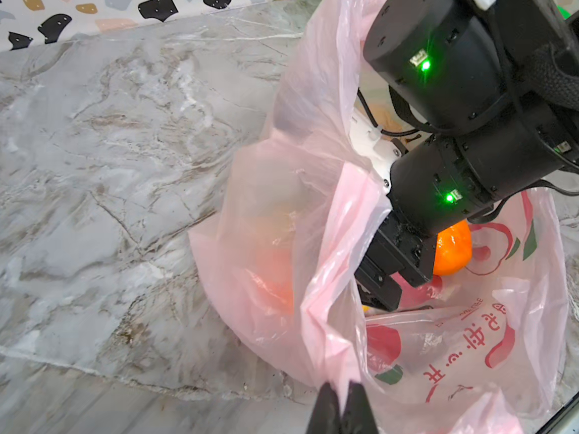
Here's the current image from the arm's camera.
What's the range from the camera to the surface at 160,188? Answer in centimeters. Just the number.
41.9
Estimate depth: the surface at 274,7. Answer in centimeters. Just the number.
62.5
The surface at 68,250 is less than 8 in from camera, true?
No
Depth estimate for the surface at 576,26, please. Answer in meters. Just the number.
0.151
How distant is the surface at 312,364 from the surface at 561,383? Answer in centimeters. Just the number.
32.0
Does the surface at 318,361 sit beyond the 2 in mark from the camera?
Yes
